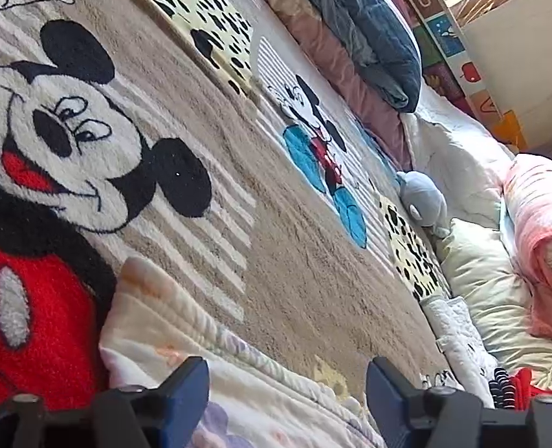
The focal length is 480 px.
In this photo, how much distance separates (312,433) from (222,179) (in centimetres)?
19.2

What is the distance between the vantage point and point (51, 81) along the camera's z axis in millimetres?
244

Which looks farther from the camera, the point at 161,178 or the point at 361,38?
the point at 361,38

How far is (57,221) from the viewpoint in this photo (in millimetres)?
199

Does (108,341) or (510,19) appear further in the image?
(510,19)

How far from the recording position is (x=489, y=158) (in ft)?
4.345

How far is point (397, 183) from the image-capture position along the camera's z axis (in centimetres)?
110.6

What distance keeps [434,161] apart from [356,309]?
0.938 meters

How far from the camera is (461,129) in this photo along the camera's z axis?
4.699 feet

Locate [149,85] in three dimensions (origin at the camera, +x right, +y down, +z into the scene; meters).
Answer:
(-0.093, -0.103, 0.339)

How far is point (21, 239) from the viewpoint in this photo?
6.93 inches

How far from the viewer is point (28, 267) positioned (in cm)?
17.2

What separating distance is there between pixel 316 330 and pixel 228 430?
0.176 m

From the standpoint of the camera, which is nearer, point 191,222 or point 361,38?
point 191,222

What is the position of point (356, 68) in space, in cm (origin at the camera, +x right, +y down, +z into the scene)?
(19.7, -39.0, 115.3)

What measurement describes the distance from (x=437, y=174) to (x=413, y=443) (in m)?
1.268

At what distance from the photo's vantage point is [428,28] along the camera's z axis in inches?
59.10

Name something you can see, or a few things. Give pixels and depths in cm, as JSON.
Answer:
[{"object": "Mickey Mouse blanket", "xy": [40, 131], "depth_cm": 21.7}, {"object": "blue duvet", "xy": [351, 1], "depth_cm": 105.7}, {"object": "small grey plush", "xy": [423, 196], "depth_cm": 103.3}]
